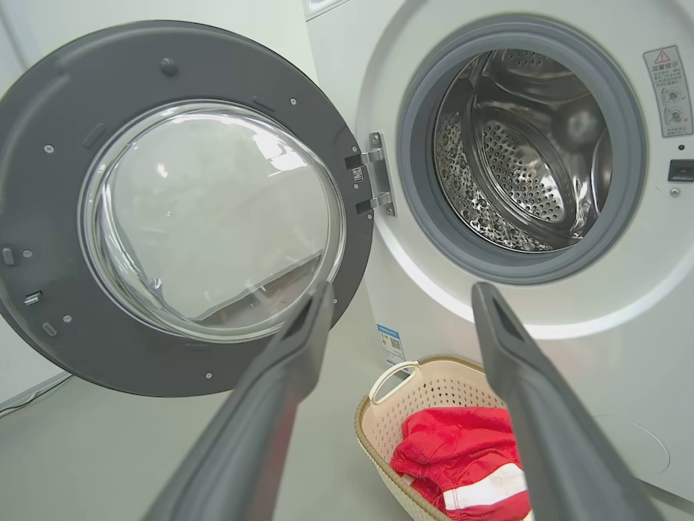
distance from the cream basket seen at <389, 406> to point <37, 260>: 50.1 cm.
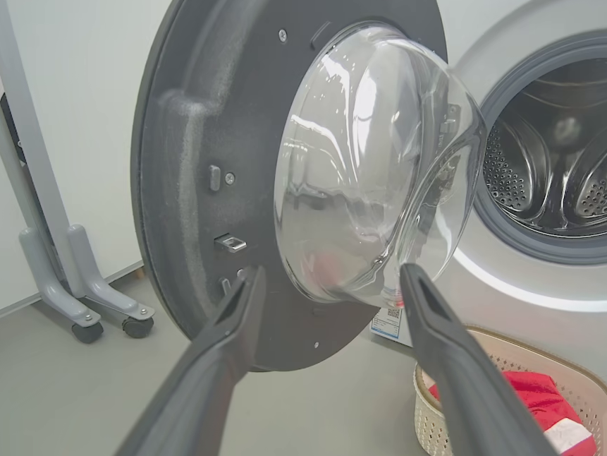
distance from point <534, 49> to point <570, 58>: 4.8 cm.
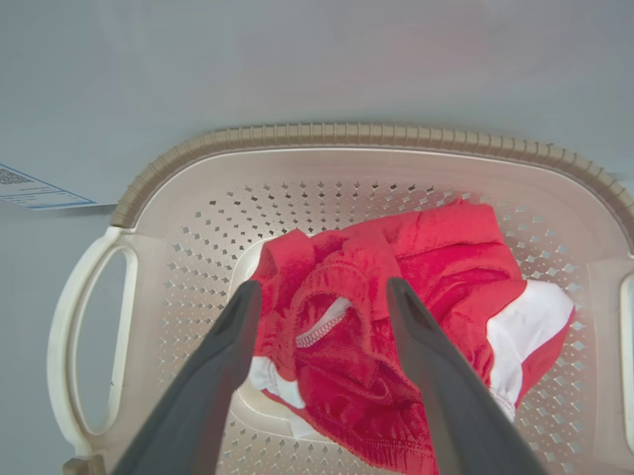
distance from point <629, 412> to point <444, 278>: 12.0 cm.
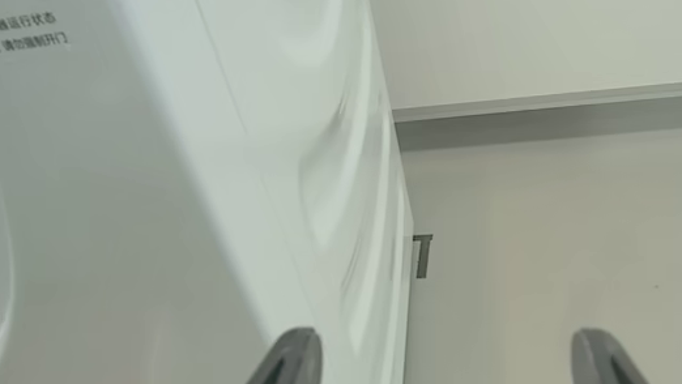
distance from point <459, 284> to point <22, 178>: 56.5 cm.
